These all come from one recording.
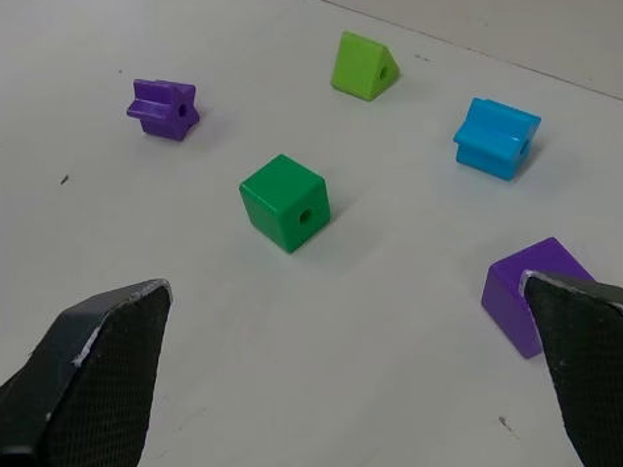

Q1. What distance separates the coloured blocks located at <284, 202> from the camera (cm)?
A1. 22 cm

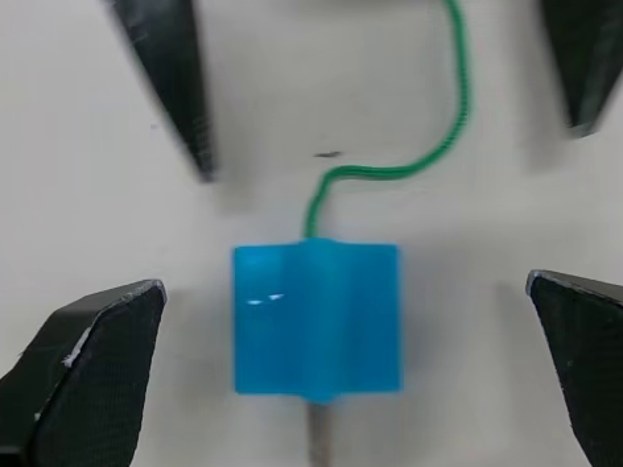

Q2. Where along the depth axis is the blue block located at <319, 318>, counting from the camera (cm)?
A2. 10 cm

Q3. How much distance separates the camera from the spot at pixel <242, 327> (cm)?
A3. 10 cm

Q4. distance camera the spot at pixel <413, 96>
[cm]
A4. 13 cm

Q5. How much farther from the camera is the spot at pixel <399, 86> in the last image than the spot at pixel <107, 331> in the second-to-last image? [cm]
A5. 6 cm

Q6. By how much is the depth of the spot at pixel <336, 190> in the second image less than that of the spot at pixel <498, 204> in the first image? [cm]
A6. 12 cm

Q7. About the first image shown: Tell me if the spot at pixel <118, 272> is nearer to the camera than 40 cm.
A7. yep

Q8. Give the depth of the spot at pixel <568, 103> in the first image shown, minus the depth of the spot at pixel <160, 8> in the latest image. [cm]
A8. 20 cm

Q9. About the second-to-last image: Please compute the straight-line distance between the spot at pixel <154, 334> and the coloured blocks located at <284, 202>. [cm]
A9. 14 cm

